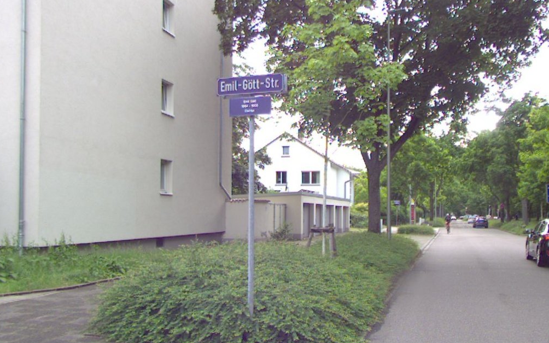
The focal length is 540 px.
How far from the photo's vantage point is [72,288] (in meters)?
9.63

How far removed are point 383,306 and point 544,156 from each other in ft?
100

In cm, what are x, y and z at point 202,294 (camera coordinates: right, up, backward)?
(-84, -138, -621)

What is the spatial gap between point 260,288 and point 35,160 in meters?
8.64

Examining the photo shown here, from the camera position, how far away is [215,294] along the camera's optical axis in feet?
20.6

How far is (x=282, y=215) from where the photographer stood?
96.0ft

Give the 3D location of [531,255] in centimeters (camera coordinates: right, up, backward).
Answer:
(906, -285, -1890)

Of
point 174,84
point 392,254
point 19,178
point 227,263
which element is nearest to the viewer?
point 227,263

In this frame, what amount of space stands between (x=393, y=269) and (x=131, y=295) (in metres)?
8.53

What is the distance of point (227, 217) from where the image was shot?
2430 cm

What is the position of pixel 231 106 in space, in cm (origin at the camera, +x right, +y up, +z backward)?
(-48, 69, -604)

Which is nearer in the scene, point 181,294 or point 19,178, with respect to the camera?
point 181,294

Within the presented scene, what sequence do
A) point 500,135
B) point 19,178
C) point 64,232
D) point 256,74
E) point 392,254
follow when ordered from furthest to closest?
point 500,135 → point 392,254 → point 64,232 → point 19,178 → point 256,74

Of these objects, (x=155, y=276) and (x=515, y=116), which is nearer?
(x=155, y=276)

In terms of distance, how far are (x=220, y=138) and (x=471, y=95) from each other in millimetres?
10503

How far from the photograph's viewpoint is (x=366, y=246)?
46.9 ft

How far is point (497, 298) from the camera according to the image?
9656 millimetres

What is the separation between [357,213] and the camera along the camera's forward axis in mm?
54507

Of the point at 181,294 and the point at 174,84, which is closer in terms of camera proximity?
the point at 181,294

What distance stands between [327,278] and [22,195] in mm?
8520

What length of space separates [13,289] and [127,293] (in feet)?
12.4

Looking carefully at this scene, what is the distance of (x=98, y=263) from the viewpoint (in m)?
11.4

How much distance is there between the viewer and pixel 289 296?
21.2ft
